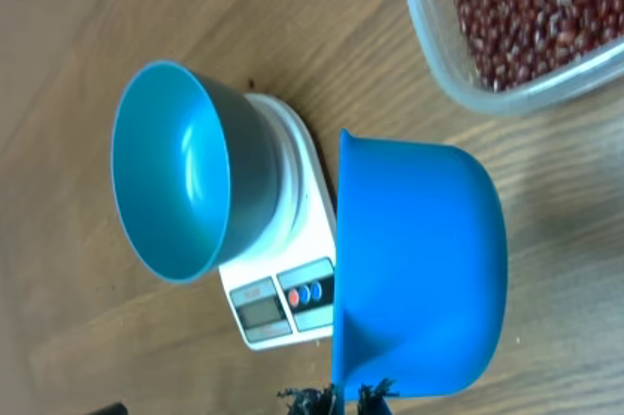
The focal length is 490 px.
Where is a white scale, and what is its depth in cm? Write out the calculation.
Pixel: (279, 276)
Edges: (273, 346), (285, 104)
Size in pixels = sqrt((285 - 273)^2 + (346 - 104)^2) = 242 px
Physical size ≈ 21.5 cm
Distance = focal length * physical size / size in pixels = 490 * 21.5 / 242 = 43.5 cm
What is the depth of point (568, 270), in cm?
29.2
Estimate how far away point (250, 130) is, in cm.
34.4
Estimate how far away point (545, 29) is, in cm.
23.5
